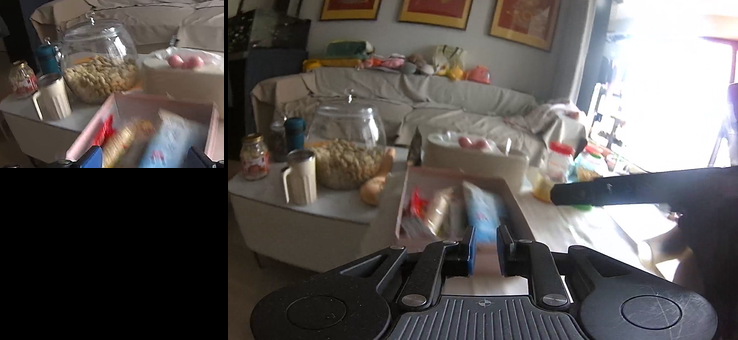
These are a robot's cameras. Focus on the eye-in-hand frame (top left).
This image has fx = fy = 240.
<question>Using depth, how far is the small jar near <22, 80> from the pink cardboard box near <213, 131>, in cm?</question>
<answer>Best guess: 83.1 cm.</answer>
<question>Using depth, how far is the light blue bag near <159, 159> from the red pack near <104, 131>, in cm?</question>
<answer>Best guess: 11.7 cm.</answer>
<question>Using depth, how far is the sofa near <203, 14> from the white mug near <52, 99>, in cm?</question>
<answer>Best guess: 127.9 cm.</answer>
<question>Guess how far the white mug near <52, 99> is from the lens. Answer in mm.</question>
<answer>That's 708 mm.</answer>
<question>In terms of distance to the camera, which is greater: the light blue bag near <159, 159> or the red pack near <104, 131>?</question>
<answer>The red pack is further away.</answer>
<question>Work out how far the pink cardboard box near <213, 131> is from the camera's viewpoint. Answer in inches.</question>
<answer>Roughly 13.5 in.</answer>
